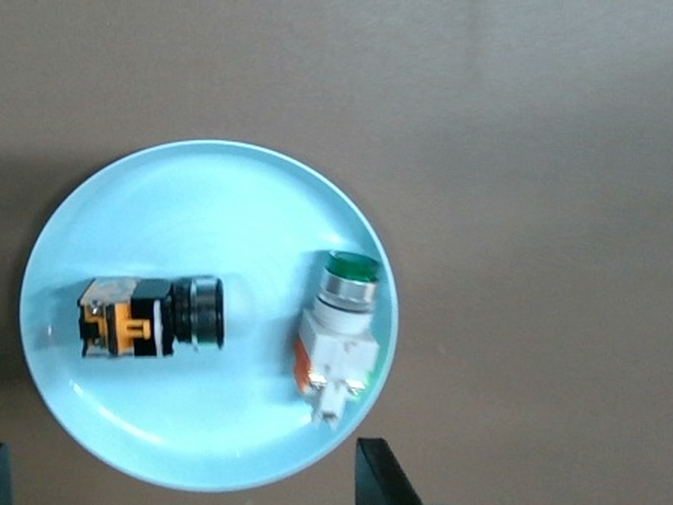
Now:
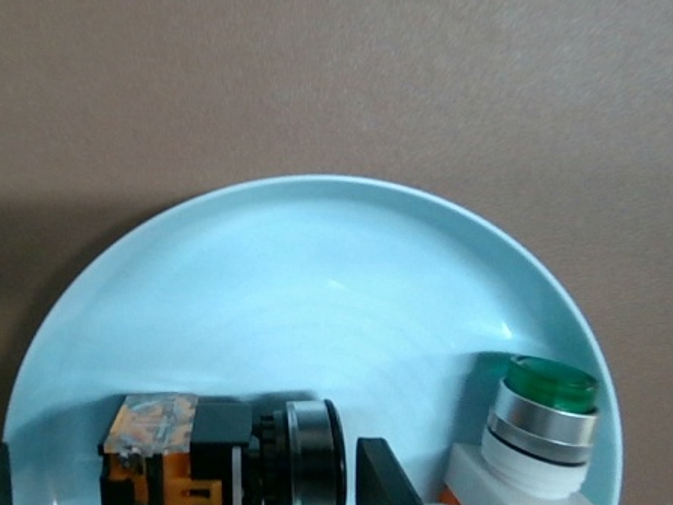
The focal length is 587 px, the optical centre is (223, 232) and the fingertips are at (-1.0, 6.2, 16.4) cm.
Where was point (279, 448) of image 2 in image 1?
[185, 304]
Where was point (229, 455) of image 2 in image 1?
[153, 304]
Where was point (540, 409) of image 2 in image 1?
[342, 281]
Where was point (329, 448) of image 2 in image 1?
[213, 304]
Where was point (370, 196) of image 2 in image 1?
[246, 153]
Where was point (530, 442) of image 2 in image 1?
[337, 300]
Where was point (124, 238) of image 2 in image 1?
[89, 180]
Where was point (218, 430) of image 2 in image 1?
[147, 292]
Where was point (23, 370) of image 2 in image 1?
[30, 261]
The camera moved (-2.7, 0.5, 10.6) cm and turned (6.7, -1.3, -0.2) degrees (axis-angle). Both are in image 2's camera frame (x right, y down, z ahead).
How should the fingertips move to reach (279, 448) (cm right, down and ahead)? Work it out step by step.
Match in image 1: (185, 304)
Lens distortion: small
With the camera's turn undone = (185, 304) rotated by (-6.7, 1.3, 0.2) degrees = (197, 375)
Parallax in x = 197 - 279 = -82 px
Pixels from centre = 197 - 223 = -26 px
Depth = (focal length * move right - pixels from centre * move ahead) / parallax = (587 * (-2.7) - (-26) * 10.6) / (-82) = (-1584.9 - (-275.6)) / (-82) = -1309.3 / (-82) = 16.0 cm
Right of the camera = (x - centre x) * depth / focal length = (279 - 223) * 16.0 / 587 = 1.5 cm
Down from the camera = (y - centre y) * depth / focal length = (448 - 232) * 16.0 / 587 = 5.9 cm
From the fingertips = (right, down, depth) - fingertips = (1.5, 5.9, 16.0) - (-1.0, 6.2, 16.4) = (2.5, -0.3, -0.4) cm
Between the fingers? maybe
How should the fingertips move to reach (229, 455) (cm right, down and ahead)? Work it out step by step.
Match in image 1: (153, 304)
Lens distortion: small
With the camera's turn undone = (153, 304) rotated by (-6.7, 1.3, 0.2) degrees = (165, 375)
Parallax in y = 375 - 455 = -80 px
Pixels from centre = 375 - 232 = 143 px
Depth = (focal length * move down - pixels from centre * move ahead) / parallax = (587 * 0.5 - 143 * 10.6) / (-80) = (293.5 - 1515.8) / (-80) = -1222.3 / (-80) = 15.3 cm
Right of the camera = (x - centre x) * depth / focal length = (229 - 223) * 15.3 / 587 = 0.2 cm
Down from the camera = (y - centre y) * depth / focal length = (455 - 232) * 15.3 / 587 = 5.8 cm
From the fingertips = (right, down, depth) - fingertips = (0.2, 5.8, 15.3) - (-1.0, 6.2, 16.4) = (1.2, -0.4, -1.1) cm
Between the fingers? yes
